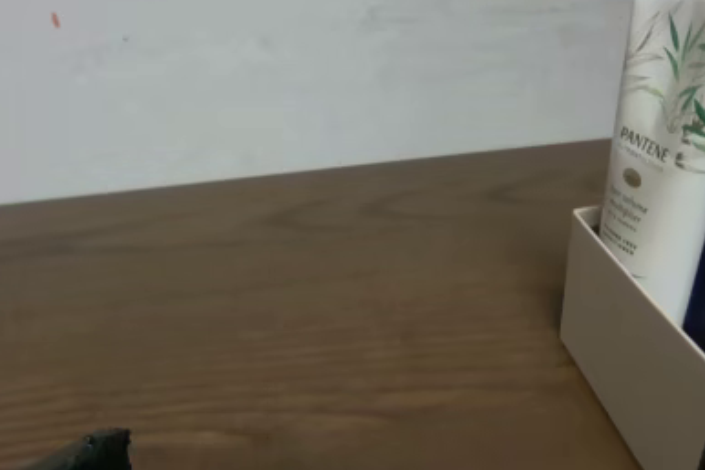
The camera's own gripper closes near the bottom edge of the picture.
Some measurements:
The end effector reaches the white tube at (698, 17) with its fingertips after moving 4.6 inches to the right, 2.0 inches up and 7.1 inches forward.
